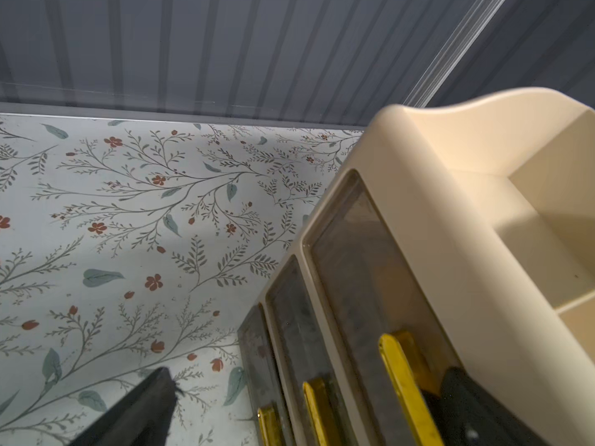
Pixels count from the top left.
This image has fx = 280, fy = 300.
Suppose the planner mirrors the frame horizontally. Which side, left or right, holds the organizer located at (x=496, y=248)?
left

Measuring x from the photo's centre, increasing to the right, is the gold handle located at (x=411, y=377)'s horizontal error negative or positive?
positive

